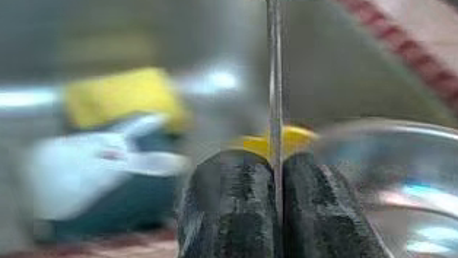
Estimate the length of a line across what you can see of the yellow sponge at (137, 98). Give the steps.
Real size: about 9.8 cm
Edges: (64, 95), (179, 100)
Apparent size = sqrt((179 - 64)^2 + (100 - 95)^2) = 115 px
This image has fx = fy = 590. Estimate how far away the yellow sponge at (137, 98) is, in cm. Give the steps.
Depth = focal length * real size / apparent size = 590 * 9.8 / 115 = 50.3 cm
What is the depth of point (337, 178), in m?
0.091
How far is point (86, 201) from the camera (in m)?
0.374
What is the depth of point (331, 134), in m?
0.239
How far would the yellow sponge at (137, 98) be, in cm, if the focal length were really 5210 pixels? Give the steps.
Depth = focal length * real size / apparent size = 5210 * 9.8 / 115 = 444.0 cm
